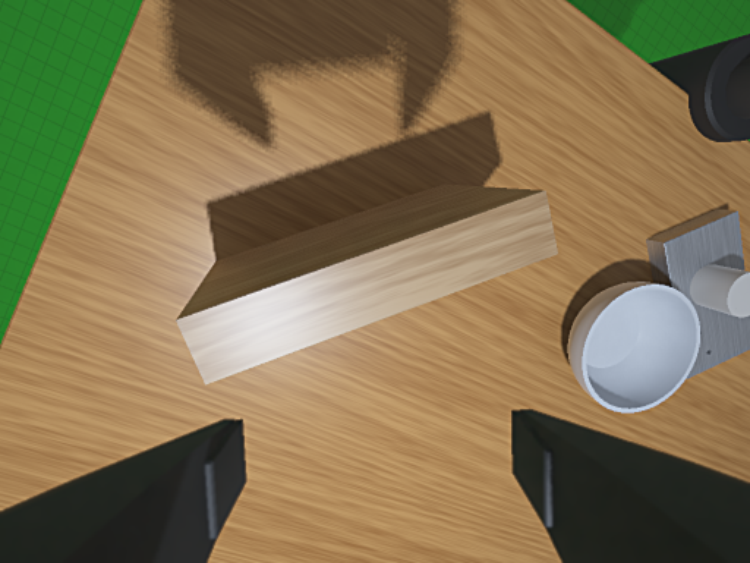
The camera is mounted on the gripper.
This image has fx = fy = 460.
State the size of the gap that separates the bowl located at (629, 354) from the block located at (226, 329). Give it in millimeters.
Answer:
135 mm
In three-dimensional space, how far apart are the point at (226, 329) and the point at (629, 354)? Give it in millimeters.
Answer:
406 mm
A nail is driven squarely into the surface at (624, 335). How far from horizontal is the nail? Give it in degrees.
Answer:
90°
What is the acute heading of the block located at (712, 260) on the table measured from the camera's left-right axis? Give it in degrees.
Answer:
70°
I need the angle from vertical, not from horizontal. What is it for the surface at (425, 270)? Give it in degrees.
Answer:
90°
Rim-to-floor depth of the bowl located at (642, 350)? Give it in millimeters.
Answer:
45 mm
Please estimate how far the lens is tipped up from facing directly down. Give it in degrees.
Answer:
18°
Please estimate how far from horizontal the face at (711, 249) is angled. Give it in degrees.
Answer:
0°
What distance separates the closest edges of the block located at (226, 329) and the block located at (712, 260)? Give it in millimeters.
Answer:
198 mm
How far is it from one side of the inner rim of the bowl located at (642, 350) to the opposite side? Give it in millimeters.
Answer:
112 mm
